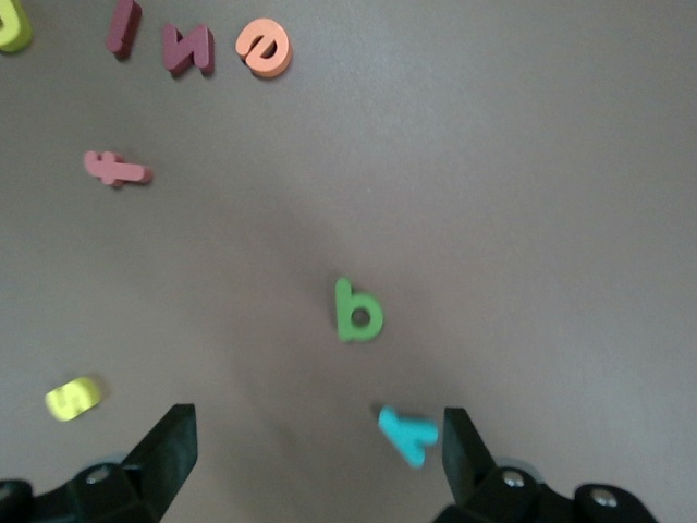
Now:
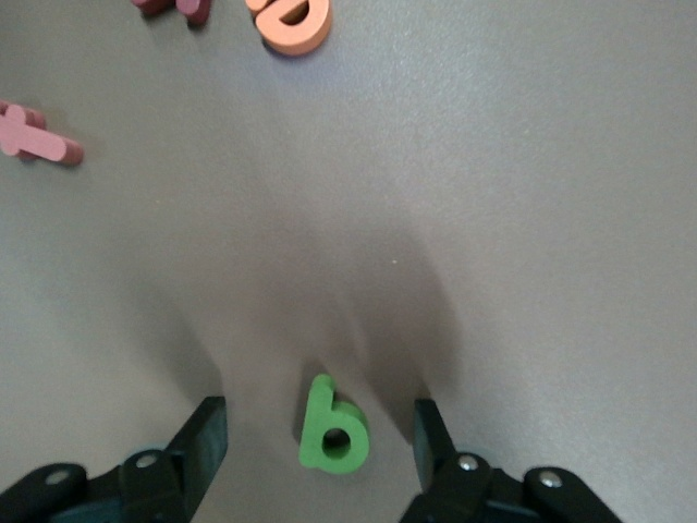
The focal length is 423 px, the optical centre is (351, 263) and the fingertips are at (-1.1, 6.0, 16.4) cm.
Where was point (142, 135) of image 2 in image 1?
[188, 152]
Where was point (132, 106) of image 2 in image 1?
[178, 134]
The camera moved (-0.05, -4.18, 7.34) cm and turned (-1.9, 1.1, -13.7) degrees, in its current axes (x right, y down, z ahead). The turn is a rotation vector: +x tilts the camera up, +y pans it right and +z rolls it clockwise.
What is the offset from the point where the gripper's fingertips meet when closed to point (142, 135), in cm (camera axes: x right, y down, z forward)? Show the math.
Same point in image 1: (188, 152)
Lens distortion: small
Corrected for the turn = (188, 152) rotated by (1.9, -1.1, 13.7) degrees = (210, 99)
Parallax in x = 210 − 142 = 68 px
Pixels from centre = 210 − 351 = -141 px
Depth = (focal length × move right − pixels from centre × move ahead) ÷ parallax = (423 × (-0.05) − (-141) × 7.34) ÷ 68 = (-21.15 − (-1034.94)) ÷ 68 = 1013.79 ÷ 68 = 14.9 cm
Right of the camera = (x − centre x) × depth ÷ focal length = (142 − 351) × 14.9 ÷ 423 = -7.4 cm
Down from the camera = (y − centre y) × depth ÷ focal length = (135 − 263) × 14.9 ÷ 423 = -4.5 cm
From the fingertips = (right, down, depth) − fingertips = (-7.4, -4.5, 14.9) − (-1.1, 6.0, 16.4) = (-6.3, -10.5, -1.5) cm
Between the fingers? no
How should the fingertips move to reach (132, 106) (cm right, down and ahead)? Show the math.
Same point in image 1: (178, 134)
Lens distortion: small
Corrected for the turn = (178, 134) rotated by (1.9, -1.1, 13.7) degrees = (204, 78)
Parallax in x = 204 − 132 = 72 px
Pixels from centre = 204 − 351 = -147 px
Depth = (focal length × move right − pixels from centre × move ahead) ÷ parallax = (423 × (-0.05) − (-147) × 7.34) ÷ 72 = (-21.15 − (-1078.98)) ÷ 72 = 1057.83 ÷ 72 = 14.7 cm
Right of the camera = (x − centre x) × depth ÷ focal length = (132 − 351) × 14.7 ÷ 423 = -7.6 cm
Down from the camera = (y − centre y) × depth ÷ focal length = (106 − 263) × 14.7 ÷ 423 = -5.5 cm
From the fingertips = (right, down, depth) − fingertips = (-7.6, -5.5, 14.7) − (-1.1, 6.0, 16.4) = (-6.5, -11.5, -1.7) cm
Between the fingers? no
